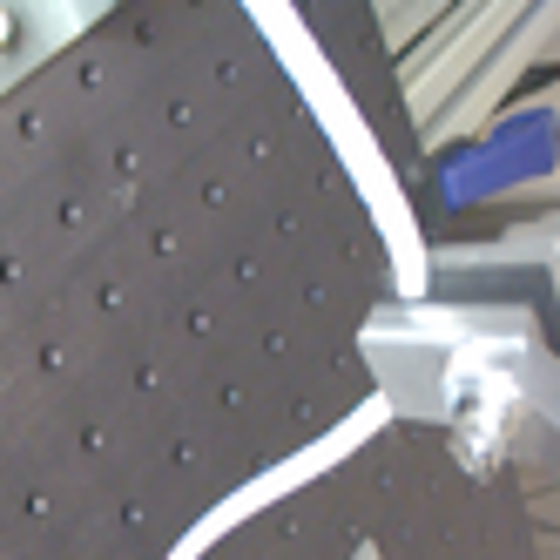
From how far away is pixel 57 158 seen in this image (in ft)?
0.708

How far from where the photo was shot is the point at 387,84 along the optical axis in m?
0.313

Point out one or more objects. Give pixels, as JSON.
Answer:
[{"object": "cable", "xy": [327, 111]}]

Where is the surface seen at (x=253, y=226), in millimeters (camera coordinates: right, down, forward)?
(-10, -15, 265)

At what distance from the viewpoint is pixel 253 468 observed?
263 mm

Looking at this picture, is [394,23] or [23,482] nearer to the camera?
[23,482]

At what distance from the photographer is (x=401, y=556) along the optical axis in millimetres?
316

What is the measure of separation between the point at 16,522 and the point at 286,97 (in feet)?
0.513

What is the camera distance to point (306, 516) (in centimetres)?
28.0

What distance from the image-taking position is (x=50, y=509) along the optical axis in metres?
0.212

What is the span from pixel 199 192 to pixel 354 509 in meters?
0.124

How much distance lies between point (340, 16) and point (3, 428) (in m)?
0.187

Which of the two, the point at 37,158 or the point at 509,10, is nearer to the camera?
the point at 37,158

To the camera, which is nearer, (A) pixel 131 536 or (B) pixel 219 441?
(A) pixel 131 536

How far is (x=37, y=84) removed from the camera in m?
0.211

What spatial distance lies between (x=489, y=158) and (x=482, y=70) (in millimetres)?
88

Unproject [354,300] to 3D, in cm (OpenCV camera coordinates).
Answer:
(3.1, 0.6, 29.8)

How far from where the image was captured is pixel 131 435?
231 mm
